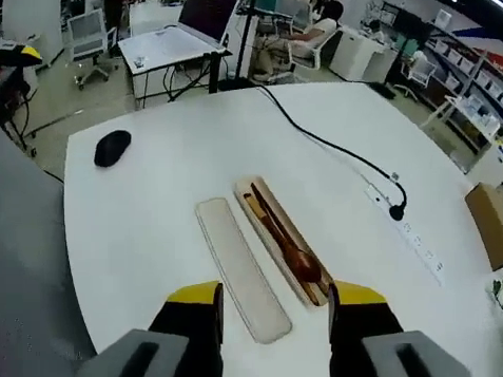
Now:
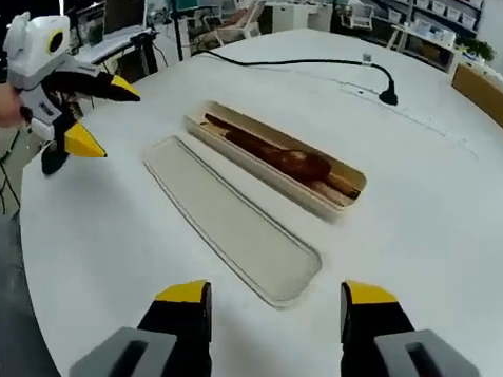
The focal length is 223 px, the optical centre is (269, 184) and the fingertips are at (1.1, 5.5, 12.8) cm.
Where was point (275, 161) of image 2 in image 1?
[288, 255]
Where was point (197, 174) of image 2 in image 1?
[233, 237]
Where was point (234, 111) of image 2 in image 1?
[272, 195]
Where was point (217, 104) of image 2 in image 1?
[263, 180]
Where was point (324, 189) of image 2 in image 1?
[312, 289]
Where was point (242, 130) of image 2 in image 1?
[274, 215]
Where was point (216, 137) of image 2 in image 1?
[254, 215]
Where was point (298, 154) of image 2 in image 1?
[305, 258]
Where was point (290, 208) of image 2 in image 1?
[286, 290]
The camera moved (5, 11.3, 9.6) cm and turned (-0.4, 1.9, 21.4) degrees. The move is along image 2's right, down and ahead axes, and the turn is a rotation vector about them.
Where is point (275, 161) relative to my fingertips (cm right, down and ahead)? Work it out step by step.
Match in image 1: (288, 255)
Lens distortion: small
Without the rotation = (288, 255) rotated by (0.4, -1.9, -21.4) degrees = (305, 243)
Parallax in y = 243 - 161 = 82 px
Pixels from centre = 243 - 184 = 59 px
Depth = (focal length * move down - pixels from centre * move ahead) / parallax = (223 * 11.3 - 59 * 9.6) / 82 = (2519.9 - 566.4) / 82 = 1953.5 / 82 = 23.8 cm
Right of the camera = (x - centre x) * depth / focal length = (275 - 269) * 23.8 / 223 = 0.6 cm
Down from the camera = (y - centre y) * depth / focal length = (161 - 184) * 23.8 / 223 = -2.5 cm
From the fingertips = (right, down, depth) - fingertips = (0.6, -2.5, 23.8) - (1.1, 5.5, 12.8) = (-0.5, -8.0, 11.0) cm
If I closed now, would that point be between the fingertips? no
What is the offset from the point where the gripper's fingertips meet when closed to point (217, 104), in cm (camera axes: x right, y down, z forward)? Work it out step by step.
Match in image 1: (263, 180)
Lens distortion: too large to triangulate
Depth: about 29.6 cm
Right of the camera: about -7.4 cm
Down from the camera: about -11.4 cm
From the fingertips = (right, down, depth) - fingertips = (-7.4, -11.4, 29.6) - (1.1, 5.5, 12.8) = (-8.5, -16.9, 16.8) cm
If I closed now, would that point be between the fingertips? no
